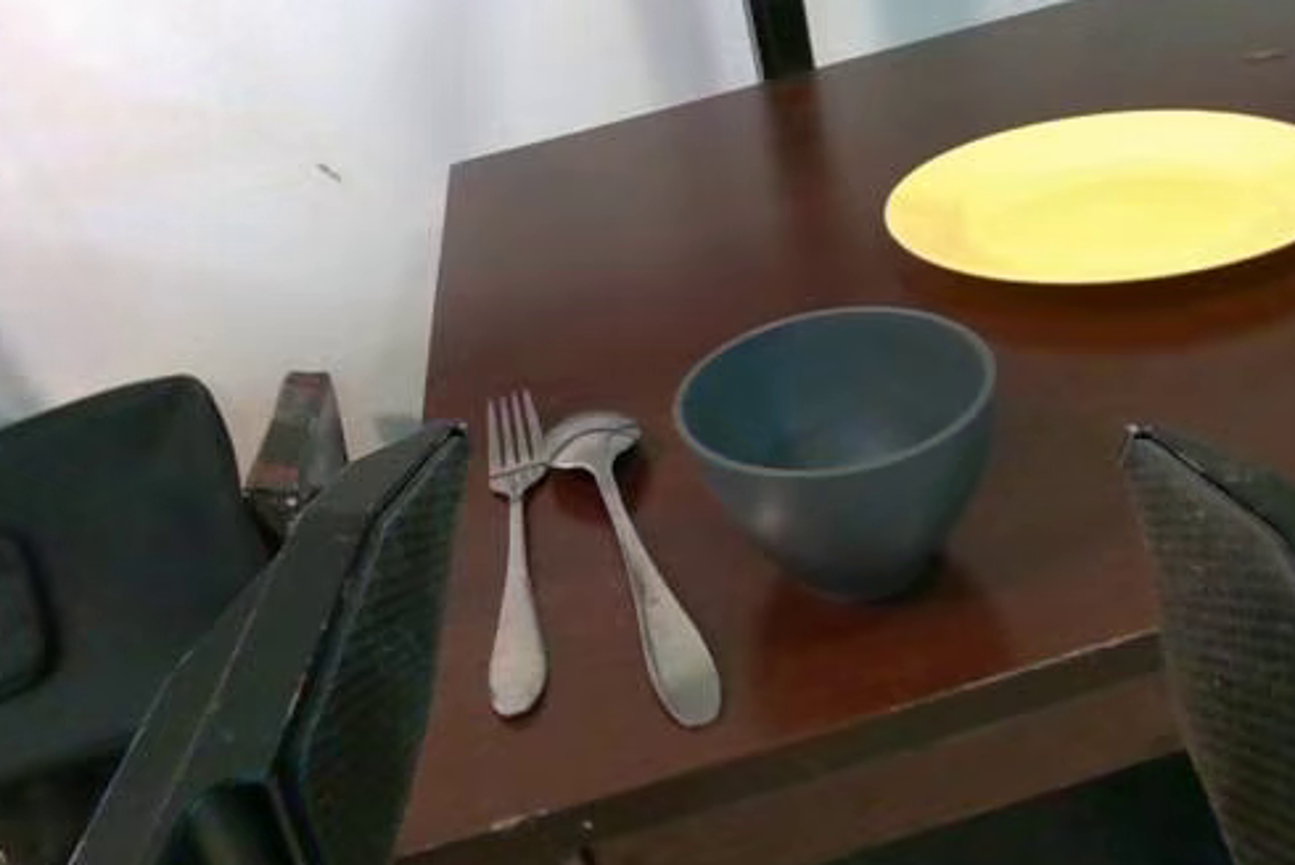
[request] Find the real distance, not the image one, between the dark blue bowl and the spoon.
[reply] ~7.5 cm
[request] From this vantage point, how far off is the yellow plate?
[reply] ~51.3 cm
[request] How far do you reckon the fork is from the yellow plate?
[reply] ~33.4 cm
